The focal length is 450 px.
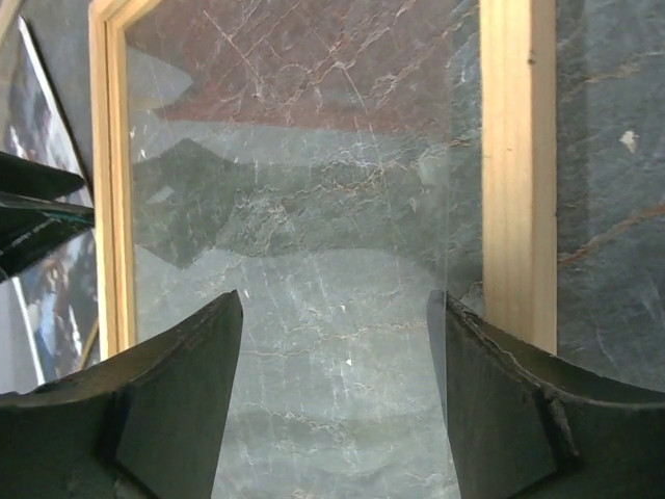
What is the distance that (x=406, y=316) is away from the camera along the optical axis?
0.177 metres

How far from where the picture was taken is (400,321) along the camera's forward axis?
17.9cm

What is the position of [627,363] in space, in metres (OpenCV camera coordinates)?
(0.083, 0.032, 0.125)

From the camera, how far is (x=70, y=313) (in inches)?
18.10

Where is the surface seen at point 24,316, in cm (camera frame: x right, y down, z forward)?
(-42.0, 9.1, 61.3)

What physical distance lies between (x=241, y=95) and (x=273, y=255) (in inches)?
3.58

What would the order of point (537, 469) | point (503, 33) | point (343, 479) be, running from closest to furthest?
1. point (537, 469)
2. point (503, 33)
3. point (343, 479)

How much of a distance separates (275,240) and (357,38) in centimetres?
10.2

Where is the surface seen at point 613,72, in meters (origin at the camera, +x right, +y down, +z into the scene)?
(0.079, -0.050, 0.124)

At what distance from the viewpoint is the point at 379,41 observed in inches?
7.08

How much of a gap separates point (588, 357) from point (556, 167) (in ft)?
0.188

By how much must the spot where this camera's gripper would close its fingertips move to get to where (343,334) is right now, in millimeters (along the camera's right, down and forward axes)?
(4, 20, 51)

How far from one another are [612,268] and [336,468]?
0.148 meters

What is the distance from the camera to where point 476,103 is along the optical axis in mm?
153

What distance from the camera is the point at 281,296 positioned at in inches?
9.06

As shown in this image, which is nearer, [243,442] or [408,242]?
[408,242]

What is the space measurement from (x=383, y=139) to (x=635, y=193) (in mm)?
91

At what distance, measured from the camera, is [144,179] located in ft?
1.100

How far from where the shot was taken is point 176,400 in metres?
0.089

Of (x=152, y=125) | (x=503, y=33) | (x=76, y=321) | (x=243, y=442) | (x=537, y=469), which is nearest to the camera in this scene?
(x=537, y=469)

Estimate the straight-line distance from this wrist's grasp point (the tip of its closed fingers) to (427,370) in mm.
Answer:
51

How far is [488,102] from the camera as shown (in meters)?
0.129

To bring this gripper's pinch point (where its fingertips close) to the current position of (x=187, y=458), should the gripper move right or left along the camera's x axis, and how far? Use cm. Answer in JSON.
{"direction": "left", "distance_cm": 3.2}

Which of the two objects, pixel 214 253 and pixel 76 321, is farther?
pixel 76 321

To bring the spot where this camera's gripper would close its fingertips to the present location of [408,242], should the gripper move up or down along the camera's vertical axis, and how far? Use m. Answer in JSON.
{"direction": "up", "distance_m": 0.020}

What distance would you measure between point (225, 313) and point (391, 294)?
0.076 m

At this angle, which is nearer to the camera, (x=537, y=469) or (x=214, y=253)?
(x=537, y=469)
